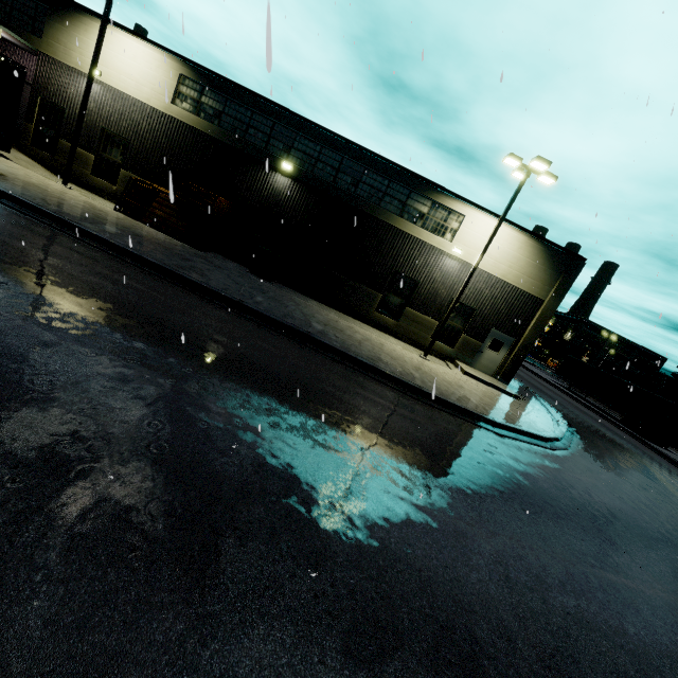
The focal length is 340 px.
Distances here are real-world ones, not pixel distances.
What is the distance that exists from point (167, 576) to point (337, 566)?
68.4 inches

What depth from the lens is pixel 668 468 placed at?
2095 centimetres

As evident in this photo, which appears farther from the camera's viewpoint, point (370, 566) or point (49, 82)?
point (49, 82)

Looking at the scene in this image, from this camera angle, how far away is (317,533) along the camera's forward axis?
4.01 m

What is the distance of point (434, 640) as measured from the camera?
3.45 metres

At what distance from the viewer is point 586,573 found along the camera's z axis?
593 centimetres

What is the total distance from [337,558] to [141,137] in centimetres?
2158

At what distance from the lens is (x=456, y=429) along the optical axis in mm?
9812

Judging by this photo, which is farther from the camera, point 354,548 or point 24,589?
point 354,548

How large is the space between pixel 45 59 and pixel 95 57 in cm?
467

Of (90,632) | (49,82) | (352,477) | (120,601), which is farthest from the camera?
(49,82)

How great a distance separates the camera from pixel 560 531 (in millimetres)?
6969

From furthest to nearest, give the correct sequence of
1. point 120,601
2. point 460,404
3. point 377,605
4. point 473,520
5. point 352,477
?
point 460,404, point 473,520, point 352,477, point 377,605, point 120,601

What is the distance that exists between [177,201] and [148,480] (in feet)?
52.6

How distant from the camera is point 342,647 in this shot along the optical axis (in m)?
2.98

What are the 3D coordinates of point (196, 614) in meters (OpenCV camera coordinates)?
(-1.14, 2.20, 2.70)

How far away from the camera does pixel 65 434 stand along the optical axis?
145 inches

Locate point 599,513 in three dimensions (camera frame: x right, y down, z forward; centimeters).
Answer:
(683, 458, 891)

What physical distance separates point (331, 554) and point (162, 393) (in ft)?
10.8

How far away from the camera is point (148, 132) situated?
57.7 ft

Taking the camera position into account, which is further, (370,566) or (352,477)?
(352,477)

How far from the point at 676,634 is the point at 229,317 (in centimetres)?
1105

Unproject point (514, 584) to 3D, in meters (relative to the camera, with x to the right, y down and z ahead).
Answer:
(2.48, 3.48, 4.80)
